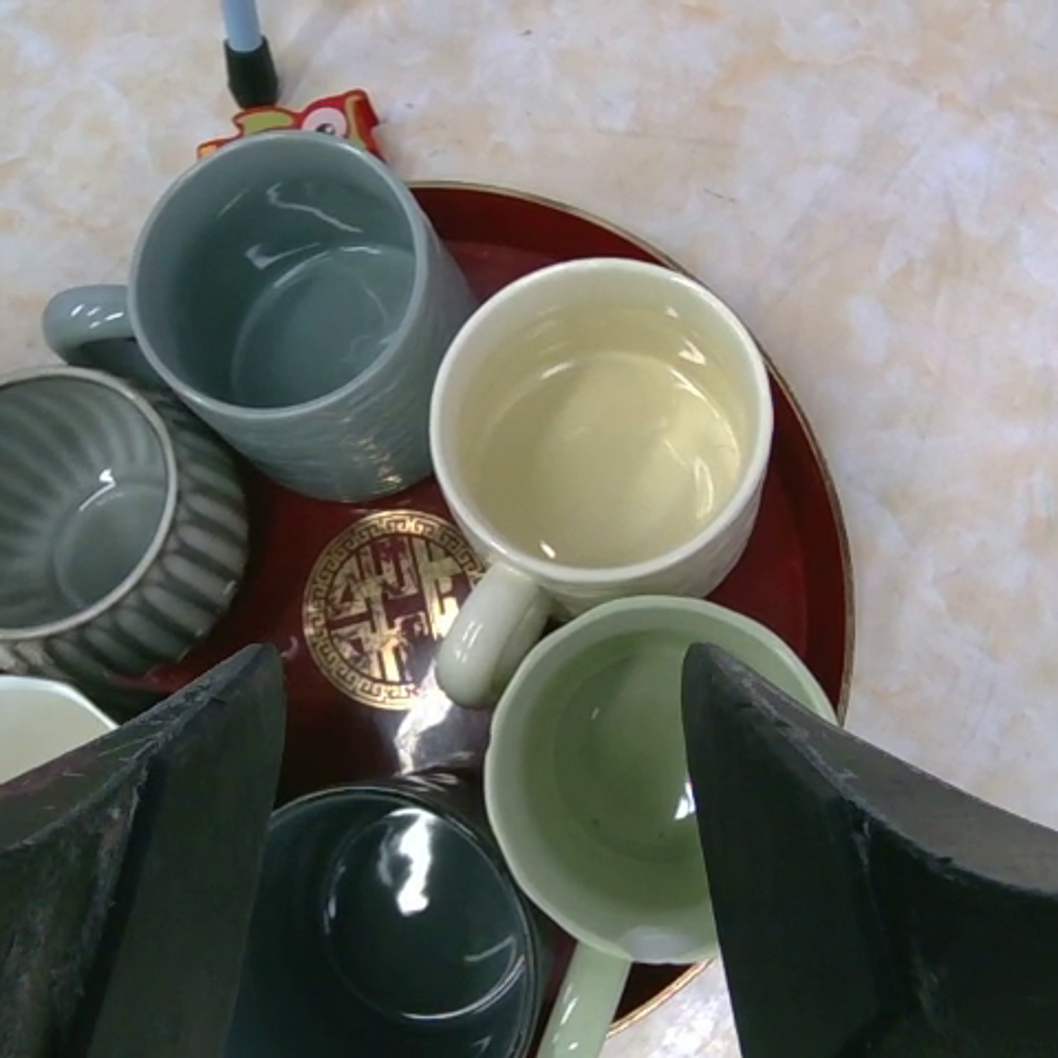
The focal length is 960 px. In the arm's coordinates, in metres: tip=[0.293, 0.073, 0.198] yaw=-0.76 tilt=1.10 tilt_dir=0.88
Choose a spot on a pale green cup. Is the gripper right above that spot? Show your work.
Pale green cup: pixel (587, 761)
Where the gripper would land: (540, 700)
Error right in the image ≈ 0.010 m
Error up in the image ≈ -0.015 m
Image right, in the arm's axes = (cos(yaw), sin(yaw)) = (cos(-0.76), sin(-0.76)) = (0.725, -0.689)
Image up, in the arm's axes = (-sin(yaw), cos(yaw)) = (0.689, 0.725)
Move = error right × image right + error up × image up = 0.010 × (0.725, -0.689) + (-0.015) × (0.689, 0.725) = (-0.003, -0.018) m
New position = tip + move = (0.293, 0.073) + (-0.003, -0.018) = (0.290, 0.055) m
Distance to move = √((-0.003)² + (-0.018)²) = 0.018 m
Lined up (within 0.02 m)? 0.018 < 0.02, so yes
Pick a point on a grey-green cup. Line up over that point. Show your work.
Grey-green cup: pixel (296, 303)
Where the gripper would land: (540, 700)
Error right in the image ≈ -0.094 m
Error up in the image ≈ 0.147 m
Image right, in the arm's axes = (cos(yaw), sin(yaw)) = (cos(-0.76), sin(-0.76)) = (0.725, -0.689)
Image up, in the arm's axes = (-sin(yaw), cos(yaw)) = (0.689, 0.725)
Move = error right × image right + error up × image up = -0.094 × (0.725, -0.689) + 0.147 × (0.689, 0.725) = (0.033, 0.171) m
New position = tip + move = (0.293, 0.073) + (0.033, 0.171) = (0.326, 0.244) m
Distance to move = √(0.033² + 0.171²) = 0.174 m
Lined up before moving (within 0.02 m)? 0.174 ≥ 0.02, so no
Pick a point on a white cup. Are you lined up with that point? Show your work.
White cup: pixel (600, 402)
Where the gripper would land: (540, 700)
Error right in the image ≈ 0.015 m
Error up in the image ≈ 0.107 m
Image right, in the arm's axes = (cos(yaw), sin(yaw)) = (cos(-0.76), sin(-0.76)) = (0.725, -0.689)
Image up, in the arm's axes = (-sin(yaw), cos(yaw)) = (0.689, 0.725)
Move = error right × image right + error up × image up = 0.015 × (0.725, -0.689) + 0.107 × (0.689, 0.725) = (0.085, 0.067) m
New position = tip + move = (0.293, 0.073) + (0.085, 0.067) = (0.378, 0.140) m
Distance to move = √(0.085² + 0.067²) = 0.108 m
Lined up (within 0.02 m)? 0.108 ≥ 0.02, so no
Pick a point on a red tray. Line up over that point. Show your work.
Red tray: pixel (360, 567)
Where the gripper would land: (540, 700)
Error right in the image ≈ -0.072 m
Error up in the image ≈ 0.051 m
Image right, in the arm's axes = (cos(yaw), sin(yaw)) = (cos(-0.76), sin(-0.76)) = (0.725, -0.689)
Image up, in the arm's axes = (-sin(yaw), cos(yaw)) = (0.689, 0.725)
Move = error right × image right + error up × image up = -0.072 × (0.725, -0.689) + 0.051 × (0.689, 0.725) = (-0.017, 0.087) m
New position = tip + move = (0.293, 0.073) + (-0.017, 0.087) = (0.276, 0.160) m
Distance to move = √((-0.017)² + 0.087²) = 0.089 m
Lined up before moving (within 0.02 m)? 0.089 ≥ 0.02, so no
